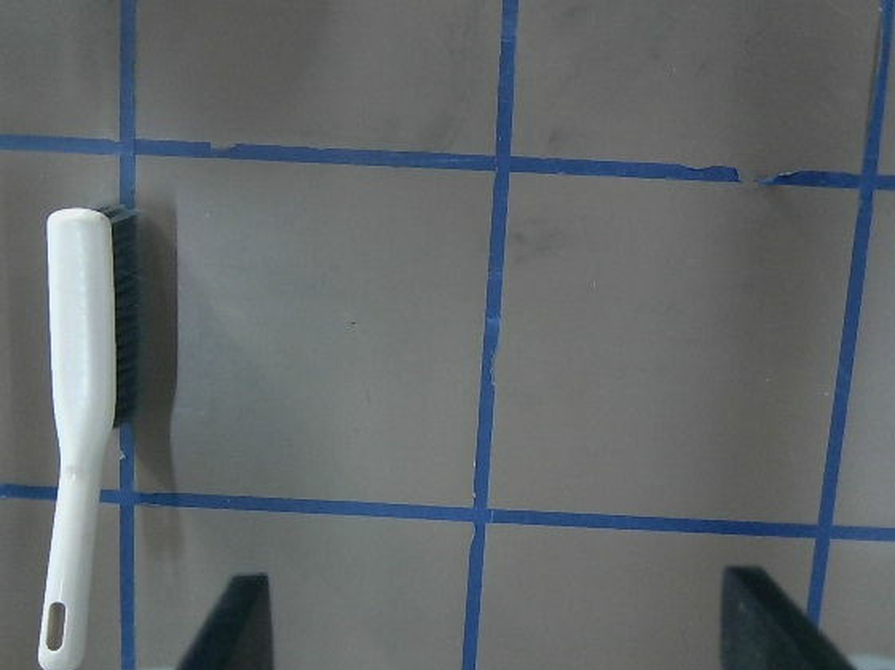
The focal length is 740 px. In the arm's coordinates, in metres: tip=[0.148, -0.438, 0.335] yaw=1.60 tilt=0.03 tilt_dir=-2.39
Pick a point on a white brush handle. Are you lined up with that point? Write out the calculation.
White brush handle: pixel (80, 286)
Where the gripper would land: (466, 369)
Error right in the image ~ -0.229 m
Error up in the image ~ 0.062 m
Image right, in the arm's axes = (cos(yaw), sin(yaw)) = (cos(1.60), sin(1.60)) = (-0.029, 1.000)
Image up, in the arm's axes = (-sin(yaw), cos(yaw)) = (-1.000, -0.029)
Move = error right * image right + error up * image up = -0.229 * (-0.029, 1.000) + 0.062 * (-1.000, -0.029) = (-0.055, -0.231) m
Target = tip + move = (0.148, -0.438) + (-0.055, -0.231) = (0.093, -0.669) m
Distance to move = sqrt((-0.055)**2 + (-0.231)**2) = 0.237 m
Lined up (within 0.02 m)? 0.237 >= 0.02, so no
